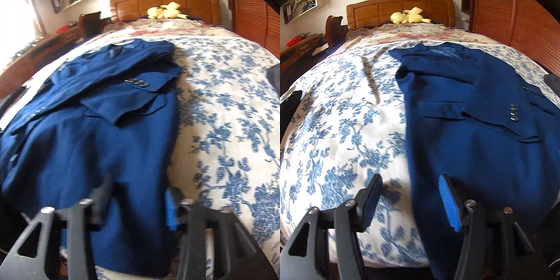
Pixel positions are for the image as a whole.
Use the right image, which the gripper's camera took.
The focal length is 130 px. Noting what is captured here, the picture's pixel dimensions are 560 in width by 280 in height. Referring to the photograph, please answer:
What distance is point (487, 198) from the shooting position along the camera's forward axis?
112 mm

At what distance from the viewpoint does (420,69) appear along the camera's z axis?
0.920 feet

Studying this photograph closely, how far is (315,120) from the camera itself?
0.645 feet

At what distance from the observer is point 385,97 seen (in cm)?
25.0

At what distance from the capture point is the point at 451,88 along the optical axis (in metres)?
0.248

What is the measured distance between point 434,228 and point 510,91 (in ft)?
1.051

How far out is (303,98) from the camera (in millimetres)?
255

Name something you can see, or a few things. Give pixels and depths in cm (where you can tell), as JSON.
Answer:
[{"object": "yellow plush toy", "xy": [408, 17]}, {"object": "blue suit jacket", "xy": [484, 137], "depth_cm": 16.3}, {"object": "bed", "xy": [344, 133], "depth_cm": 17.3}, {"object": "wooden headboard", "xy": [400, 10]}]

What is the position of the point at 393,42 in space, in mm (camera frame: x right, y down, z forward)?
(-150, -593, 626)

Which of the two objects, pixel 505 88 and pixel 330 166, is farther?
pixel 505 88

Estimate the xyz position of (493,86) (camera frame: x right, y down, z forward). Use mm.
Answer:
(180, -131, 265)

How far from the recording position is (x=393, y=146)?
157mm

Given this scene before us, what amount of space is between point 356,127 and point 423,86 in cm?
15.0

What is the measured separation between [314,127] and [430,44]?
2.136ft

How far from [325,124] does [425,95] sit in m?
0.188

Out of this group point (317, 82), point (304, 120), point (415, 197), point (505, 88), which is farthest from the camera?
point (317, 82)

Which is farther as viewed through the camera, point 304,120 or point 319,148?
point 304,120

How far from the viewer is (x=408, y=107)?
18.9 cm
